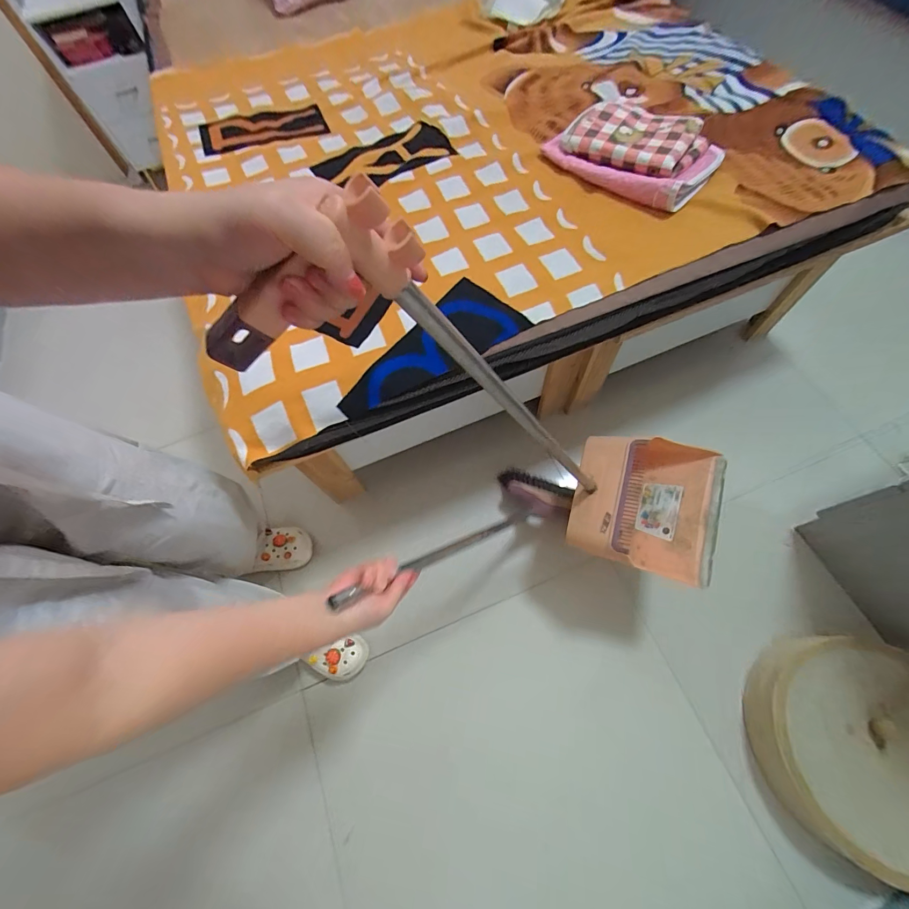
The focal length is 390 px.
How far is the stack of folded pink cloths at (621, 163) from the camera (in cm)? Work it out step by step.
Edges: (569, 124), (708, 179)
True size ≈ 32.3 cm
Size in pixels = √((708 - 569)² + (179 - 124)²) = 149 px
Depth = focal length · true size / size in pixels = 390 · 32.3 / 149 = 84.5 cm
